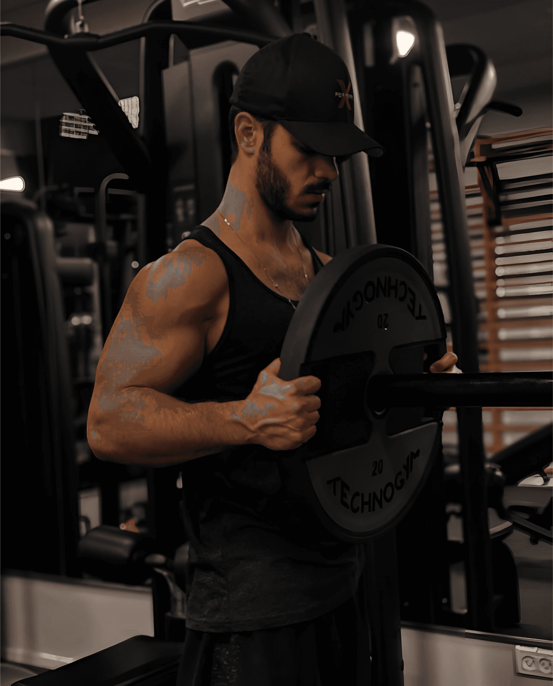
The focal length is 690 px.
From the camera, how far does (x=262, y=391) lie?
1091 mm

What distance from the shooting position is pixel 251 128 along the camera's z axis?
4.19 feet

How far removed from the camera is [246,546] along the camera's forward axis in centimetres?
125

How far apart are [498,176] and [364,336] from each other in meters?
0.88

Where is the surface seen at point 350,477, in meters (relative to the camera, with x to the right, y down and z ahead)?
(0.13, 0.23, 1.17)

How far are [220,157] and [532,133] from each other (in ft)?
3.04

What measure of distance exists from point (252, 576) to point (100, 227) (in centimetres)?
163

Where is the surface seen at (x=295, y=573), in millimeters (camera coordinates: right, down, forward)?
(35, 418, 1246)

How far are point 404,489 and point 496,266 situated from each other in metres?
0.79

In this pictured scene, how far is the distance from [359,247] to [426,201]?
83 centimetres

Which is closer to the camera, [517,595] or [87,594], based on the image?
[517,595]

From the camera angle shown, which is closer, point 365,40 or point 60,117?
point 365,40

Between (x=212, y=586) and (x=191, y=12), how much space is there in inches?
69.7

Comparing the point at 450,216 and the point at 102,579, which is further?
the point at 102,579

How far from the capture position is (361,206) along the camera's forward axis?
1.92 metres

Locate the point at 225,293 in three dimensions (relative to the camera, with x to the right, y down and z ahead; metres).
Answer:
(-0.09, -0.09, 1.22)

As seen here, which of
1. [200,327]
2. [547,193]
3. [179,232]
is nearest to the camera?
[200,327]

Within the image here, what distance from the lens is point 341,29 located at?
1.91m

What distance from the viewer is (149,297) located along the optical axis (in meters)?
1.19

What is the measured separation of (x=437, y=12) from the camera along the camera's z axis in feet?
6.09

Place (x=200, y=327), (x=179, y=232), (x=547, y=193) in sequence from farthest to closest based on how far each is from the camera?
(x=179, y=232) > (x=547, y=193) > (x=200, y=327)

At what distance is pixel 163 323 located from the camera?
1175mm

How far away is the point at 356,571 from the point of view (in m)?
1.37
